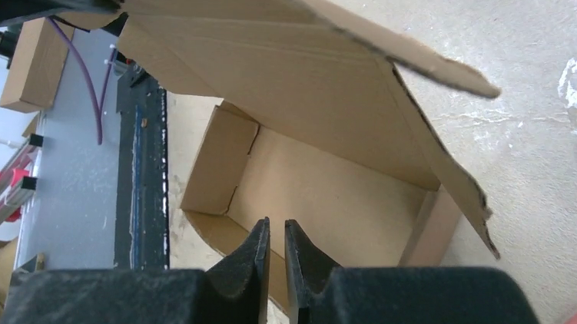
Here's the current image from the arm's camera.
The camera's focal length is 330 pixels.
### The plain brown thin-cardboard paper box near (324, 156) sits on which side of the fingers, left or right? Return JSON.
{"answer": "right"}

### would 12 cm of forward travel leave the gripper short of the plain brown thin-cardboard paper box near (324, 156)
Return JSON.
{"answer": false}

